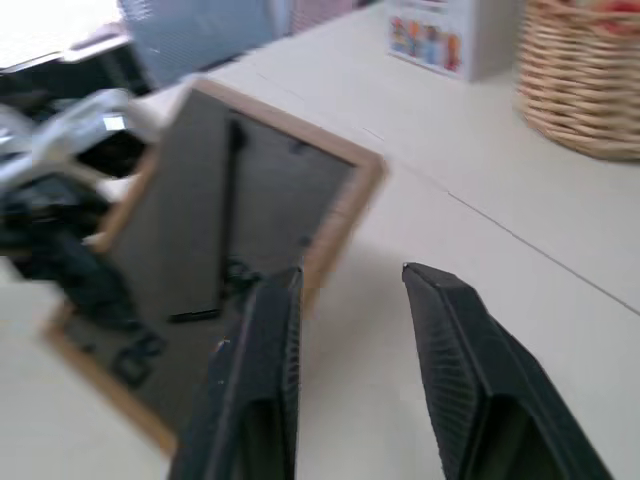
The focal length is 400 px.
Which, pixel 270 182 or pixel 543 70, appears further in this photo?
pixel 543 70

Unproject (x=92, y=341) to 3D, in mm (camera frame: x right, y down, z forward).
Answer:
(-115, 53, 202)

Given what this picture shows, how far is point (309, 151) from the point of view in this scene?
18.8 cm

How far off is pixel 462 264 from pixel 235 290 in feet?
0.51

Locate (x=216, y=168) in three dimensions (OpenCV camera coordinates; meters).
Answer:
(-0.050, -0.036, 0.202)

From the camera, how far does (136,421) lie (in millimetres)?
188

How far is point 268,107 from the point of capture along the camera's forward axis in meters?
0.20

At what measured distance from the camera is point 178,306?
192 millimetres

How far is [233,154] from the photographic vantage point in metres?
0.20

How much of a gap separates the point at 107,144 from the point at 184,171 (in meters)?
0.06

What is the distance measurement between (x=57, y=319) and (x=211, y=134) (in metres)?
0.13

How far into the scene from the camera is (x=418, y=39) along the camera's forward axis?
45.7cm

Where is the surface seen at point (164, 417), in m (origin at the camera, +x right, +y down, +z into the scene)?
(-0.070, 0.083, 0.184)

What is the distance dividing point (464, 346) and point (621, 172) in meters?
0.31

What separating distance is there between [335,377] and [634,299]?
0.566 feet

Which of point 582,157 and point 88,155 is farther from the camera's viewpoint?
point 582,157

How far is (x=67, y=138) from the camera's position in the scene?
0.21m

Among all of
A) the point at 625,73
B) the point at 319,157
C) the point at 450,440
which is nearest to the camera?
the point at 450,440

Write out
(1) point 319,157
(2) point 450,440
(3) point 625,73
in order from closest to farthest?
(2) point 450,440, (1) point 319,157, (3) point 625,73

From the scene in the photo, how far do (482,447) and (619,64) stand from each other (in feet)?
0.98

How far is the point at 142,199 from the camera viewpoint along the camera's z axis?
0.690 ft

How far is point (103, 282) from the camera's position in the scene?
0.656 feet

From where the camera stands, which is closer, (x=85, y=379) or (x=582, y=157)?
(x=85, y=379)
